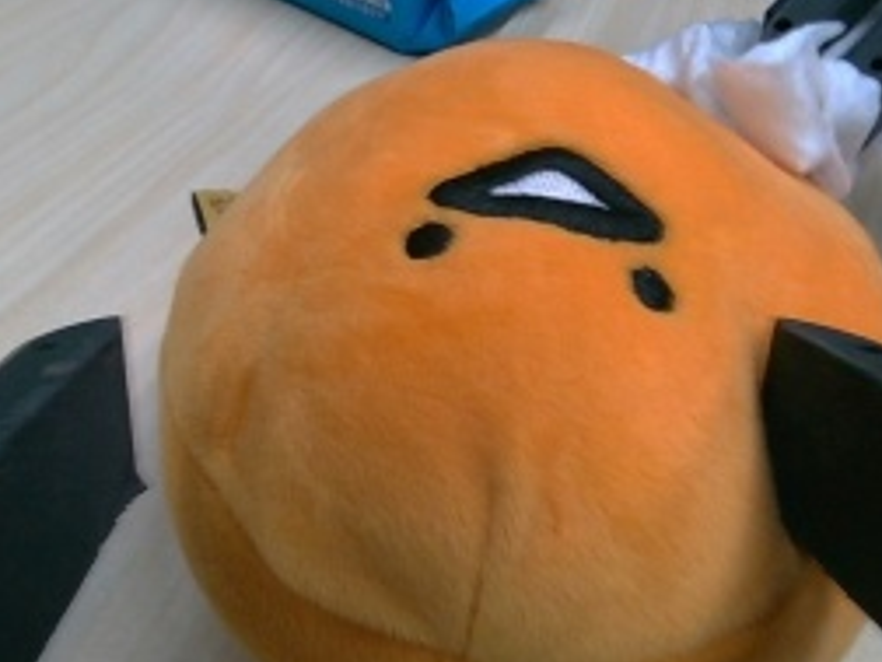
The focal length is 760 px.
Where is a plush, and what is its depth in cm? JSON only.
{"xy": [502, 271], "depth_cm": 8.9}
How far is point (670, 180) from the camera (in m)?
0.096
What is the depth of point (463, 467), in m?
0.074
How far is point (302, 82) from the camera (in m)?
0.297
